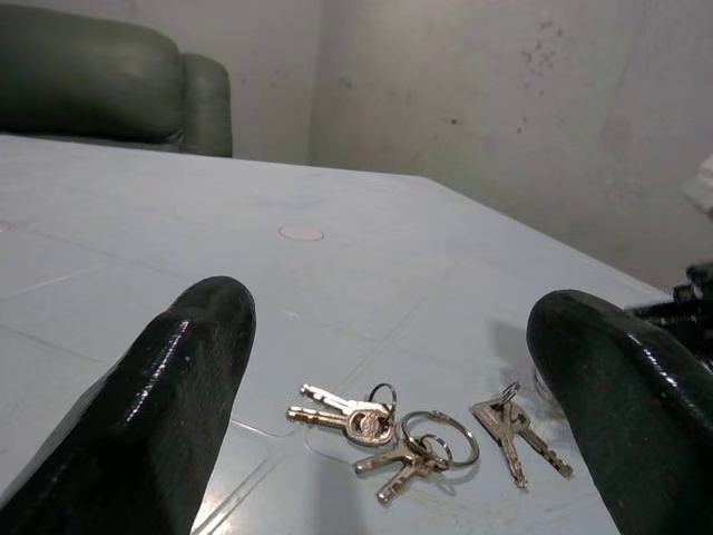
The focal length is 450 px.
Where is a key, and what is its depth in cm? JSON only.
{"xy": [518, 420], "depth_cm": 25.4}
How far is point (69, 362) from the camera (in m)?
0.239
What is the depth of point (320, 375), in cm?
26.6
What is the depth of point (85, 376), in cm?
23.2
